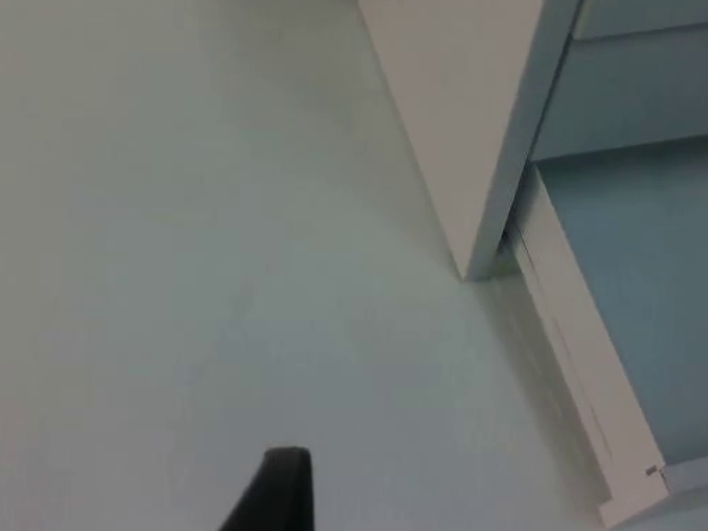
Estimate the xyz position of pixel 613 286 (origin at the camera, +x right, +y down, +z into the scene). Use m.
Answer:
(0.149, 0.012, 0.497)

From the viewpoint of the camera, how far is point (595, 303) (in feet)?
1.33

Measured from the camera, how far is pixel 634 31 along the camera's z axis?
1.180ft

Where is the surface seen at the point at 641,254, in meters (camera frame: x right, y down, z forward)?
(0.168, -0.007, 0.506)

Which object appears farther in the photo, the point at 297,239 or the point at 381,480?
the point at 297,239

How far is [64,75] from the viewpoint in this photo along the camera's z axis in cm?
57.4

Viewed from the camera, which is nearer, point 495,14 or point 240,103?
point 495,14

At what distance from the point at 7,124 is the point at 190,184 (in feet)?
0.42

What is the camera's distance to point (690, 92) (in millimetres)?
407

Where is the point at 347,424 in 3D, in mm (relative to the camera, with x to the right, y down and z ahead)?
(-3, 81, 436)

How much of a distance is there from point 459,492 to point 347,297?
0.411 ft

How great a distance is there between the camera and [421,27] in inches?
19.51

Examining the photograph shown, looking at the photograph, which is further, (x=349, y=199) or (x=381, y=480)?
(x=349, y=199)

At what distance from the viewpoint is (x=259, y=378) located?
44.9 cm

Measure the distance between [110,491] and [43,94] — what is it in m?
0.28

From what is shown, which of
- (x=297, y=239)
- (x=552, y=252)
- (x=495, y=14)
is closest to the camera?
(x=495, y=14)

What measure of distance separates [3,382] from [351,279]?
0.19 metres

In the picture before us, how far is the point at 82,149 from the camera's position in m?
0.54

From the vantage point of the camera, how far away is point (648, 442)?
37.5 centimetres

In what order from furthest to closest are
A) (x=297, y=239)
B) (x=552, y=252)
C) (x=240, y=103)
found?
1. (x=240, y=103)
2. (x=297, y=239)
3. (x=552, y=252)

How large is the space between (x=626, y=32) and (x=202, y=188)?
0.878 ft

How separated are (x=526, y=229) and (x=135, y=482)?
237mm

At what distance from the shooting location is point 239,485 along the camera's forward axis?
0.41 metres
